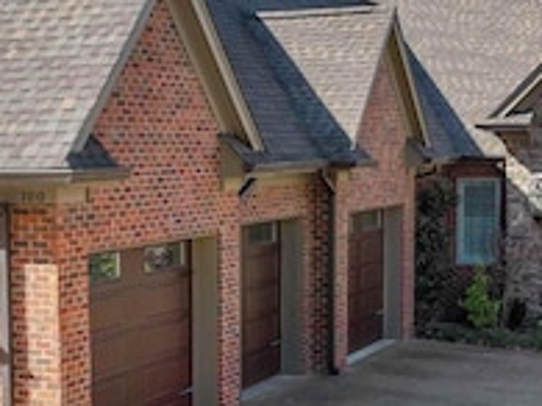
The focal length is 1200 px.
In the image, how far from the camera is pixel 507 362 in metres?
18.3

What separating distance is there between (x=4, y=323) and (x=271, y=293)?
6104 millimetres

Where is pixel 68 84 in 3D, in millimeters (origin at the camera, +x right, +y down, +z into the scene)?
(-1806, -1046, 10798)

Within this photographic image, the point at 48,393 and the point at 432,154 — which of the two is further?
the point at 432,154

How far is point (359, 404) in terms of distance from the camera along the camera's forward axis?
15.1 m

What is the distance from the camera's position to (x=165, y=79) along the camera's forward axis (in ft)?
40.0

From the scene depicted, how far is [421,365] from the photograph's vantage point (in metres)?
18.0

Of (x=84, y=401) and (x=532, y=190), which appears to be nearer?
(x=84, y=401)

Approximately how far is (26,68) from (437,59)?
15343 millimetres

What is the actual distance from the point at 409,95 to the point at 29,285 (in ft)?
33.8

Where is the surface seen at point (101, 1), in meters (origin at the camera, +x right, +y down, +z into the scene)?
(-1.60, -1.89, 11.48)

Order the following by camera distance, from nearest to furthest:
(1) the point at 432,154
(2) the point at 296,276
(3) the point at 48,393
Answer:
(3) the point at 48,393 < (2) the point at 296,276 < (1) the point at 432,154

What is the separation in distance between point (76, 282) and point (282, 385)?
5.97 meters

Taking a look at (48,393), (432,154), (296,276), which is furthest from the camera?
(432,154)

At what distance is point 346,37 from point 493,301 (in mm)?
5795

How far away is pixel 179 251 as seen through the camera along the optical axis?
1307 centimetres

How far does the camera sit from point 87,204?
10.9 meters

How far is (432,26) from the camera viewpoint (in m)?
26.6

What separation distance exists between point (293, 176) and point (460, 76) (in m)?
9.41

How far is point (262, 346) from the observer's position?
16.2 meters

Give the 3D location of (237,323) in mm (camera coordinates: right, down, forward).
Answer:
(-386, 1399, 13821)

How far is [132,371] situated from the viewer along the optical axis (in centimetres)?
1225

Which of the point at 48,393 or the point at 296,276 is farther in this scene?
the point at 296,276
